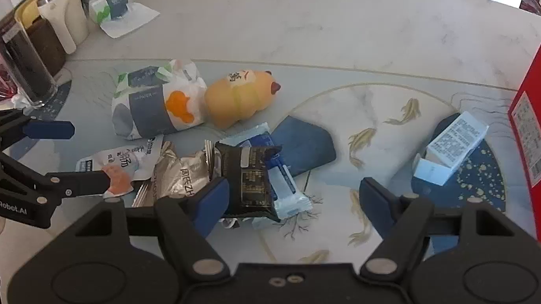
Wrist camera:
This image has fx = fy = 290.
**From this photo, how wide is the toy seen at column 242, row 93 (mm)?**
approximately 47 millimetres

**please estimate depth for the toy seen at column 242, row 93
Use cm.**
approximately 28.5 centimetres

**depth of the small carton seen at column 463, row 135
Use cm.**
approximately 24.1 centimetres

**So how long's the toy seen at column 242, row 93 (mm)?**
approximately 75 millimetres

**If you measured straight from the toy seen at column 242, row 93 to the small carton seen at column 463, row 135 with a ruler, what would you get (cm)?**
approximately 21.7 centimetres

